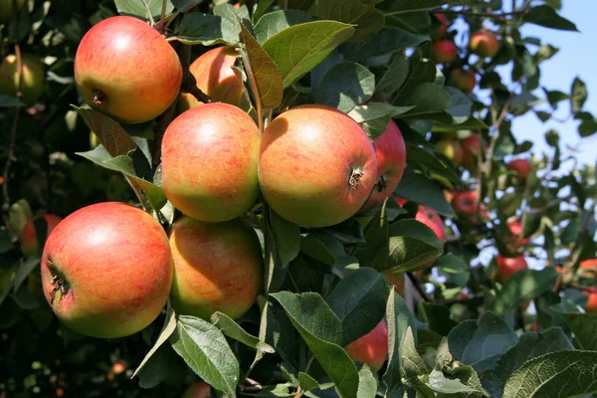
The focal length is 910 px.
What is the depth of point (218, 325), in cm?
54.9
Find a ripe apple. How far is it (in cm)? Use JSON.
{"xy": [107, 270], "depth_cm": 53.1}
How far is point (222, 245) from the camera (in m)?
0.562
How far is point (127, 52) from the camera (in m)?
0.581
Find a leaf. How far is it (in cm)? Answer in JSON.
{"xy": [304, 47], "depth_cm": 53.6}
